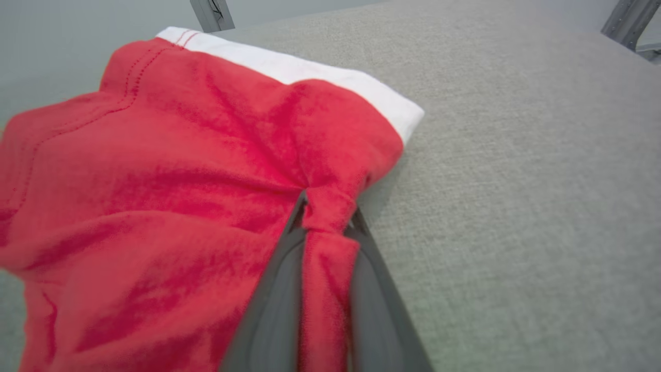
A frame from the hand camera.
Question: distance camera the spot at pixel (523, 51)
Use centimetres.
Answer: 18.5 cm

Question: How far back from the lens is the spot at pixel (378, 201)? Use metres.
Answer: 0.119 m

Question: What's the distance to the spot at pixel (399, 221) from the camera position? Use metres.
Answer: 0.112 m

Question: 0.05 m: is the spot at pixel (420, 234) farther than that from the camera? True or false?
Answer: true

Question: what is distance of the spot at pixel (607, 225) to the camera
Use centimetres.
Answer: 10.1 cm

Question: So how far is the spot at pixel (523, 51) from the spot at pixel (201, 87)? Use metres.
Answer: 0.224 m

